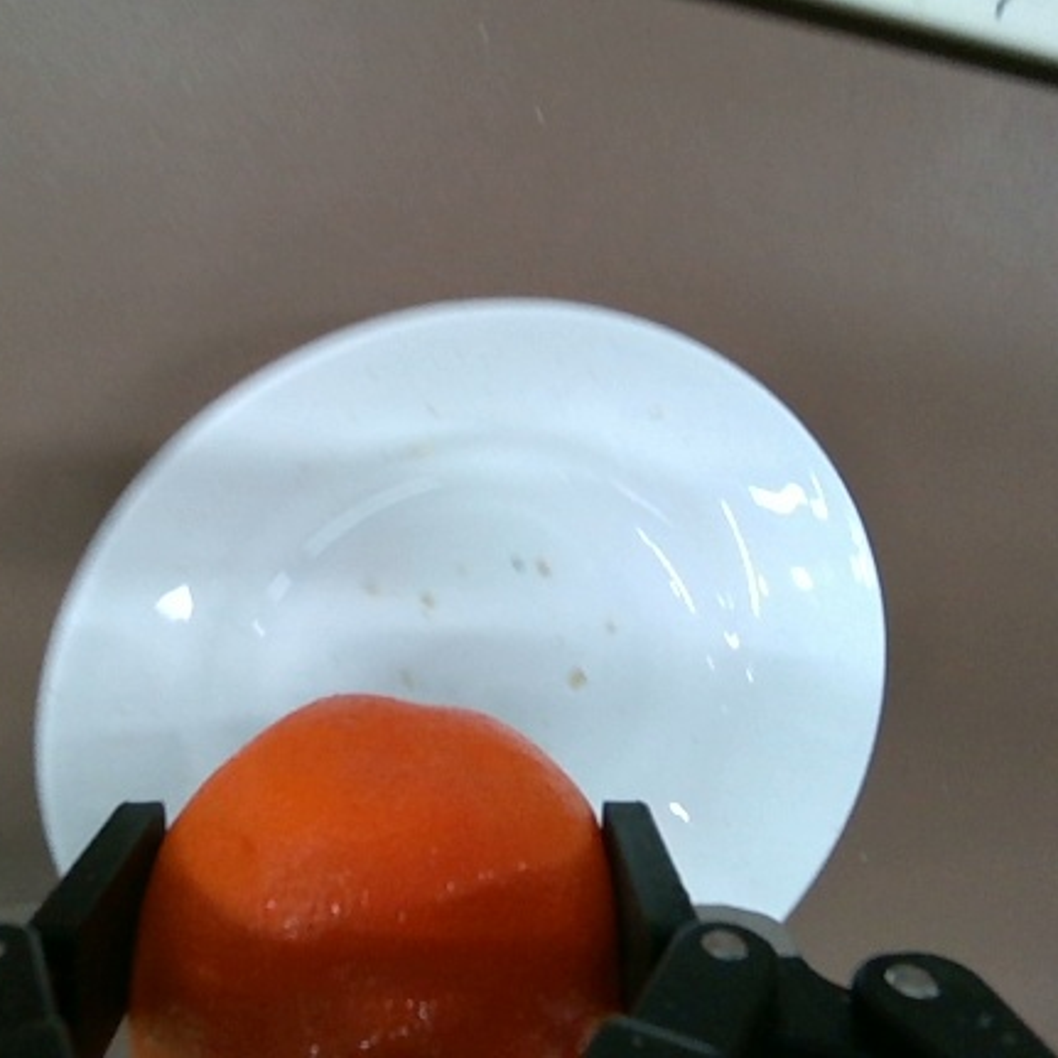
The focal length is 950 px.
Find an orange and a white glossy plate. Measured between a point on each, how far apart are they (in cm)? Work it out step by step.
Orange: at (381, 884), depth ~ 11.9 cm
White glossy plate: at (529, 511), depth ~ 26.1 cm
Gap across the image ~ 5.2 cm
Depth gap = 26.1 - 11.9 = 14.2 cm
Straight-line distance = sqrt(gap across the image**2 + depth gap**2) = sqrt(5.2**2 + 14.2**2) = 15.1 cm
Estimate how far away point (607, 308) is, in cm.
25.9
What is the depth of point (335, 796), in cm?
12.8
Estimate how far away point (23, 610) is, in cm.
24.4
